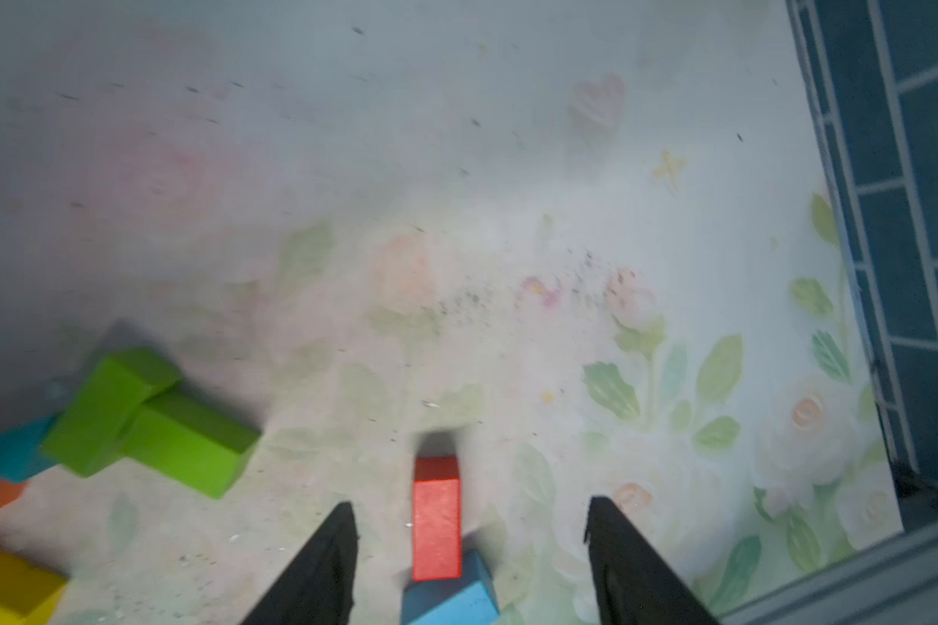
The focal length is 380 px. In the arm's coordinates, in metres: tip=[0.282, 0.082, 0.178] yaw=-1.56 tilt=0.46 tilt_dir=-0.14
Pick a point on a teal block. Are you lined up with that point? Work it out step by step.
Teal block: pixel (461, 600)
Going straight down, the gripper lands at: (444, 369)
Gap right in the image: about 0.012 m
Gap up in the image: about -0.130 m
Image right, in the arm's axes = (cos(yaw), sin(yaw)) = (cos(-1.56), sin(-1.56)) = (0.011, -1.000)
Image up, in the arm's axes = (-sin(yaw), cos(yaw)) = (1.000, 0.011)
Move = gap right * image right + gap up * image up = 0.012 * (0.011, -1.000) + (-0.130) * (1.000, 0.011) = (-0.130, -0.013) m
Target = tip + move = (0.282, 0.082) + (-0.130, -0.013) = (0.152, 0.069) m
Distance to move = sqrt((-0.130)^2 + (-0.013)^2) = 0.131 m
Lined up (within 0.02 m)? 0.131 >= 0.02, so no
